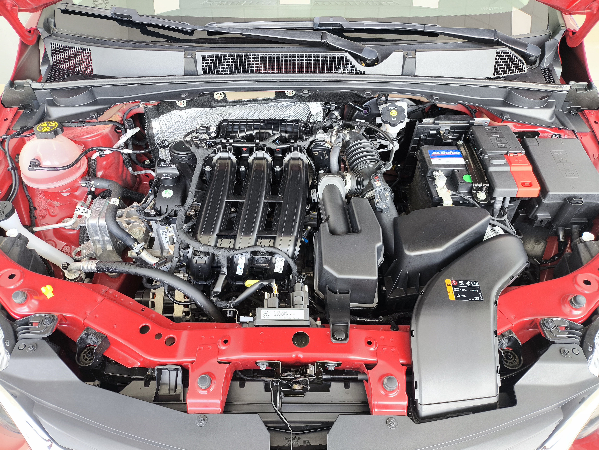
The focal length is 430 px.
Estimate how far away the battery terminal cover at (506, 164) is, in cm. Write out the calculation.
Edges: (488, 126), (518, 197)
Actual span ~ 20.0 cm
Span in pixels = sqrt((518 - 488)**2 + (197 - 126)**2) = 77 px
Distance = focal length * actual span / span in pixels = 430 * 20.0 / 77 = 111.7 cm
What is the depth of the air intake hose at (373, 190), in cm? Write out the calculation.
Edges: (352, 130), (387, 253)
Actual span ~ 33.0 cm
Span in pixels = sqrt((387 - 352)**2 + (253 - 130)**2) = 128 px
Distance = focal length * actual span / span in pixels = 430 * 33.0 / 128 = 110.9 cm
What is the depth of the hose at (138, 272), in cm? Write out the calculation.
Edges: (69, 264), (222, 318)
Actual span ~ 37.1 cm
Span in pixels = sqrt((222 - 69)**2 + (318 - 264)**2) = 162 px
Distance = focal length * actual span / span in pixels = 430 * 37.1 / 162 = 98.5 cm
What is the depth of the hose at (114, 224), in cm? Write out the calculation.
Edges: (96, 177), (148, 263)
Actual span ~ 25.0 cm
Span in pixels = sqrt((148 - 96)**2 + (263 - 177)**2) = 100 px
Distance = focal length * actual span / span in pixels = 430 * 25.0 / 100 = 107.5 cm
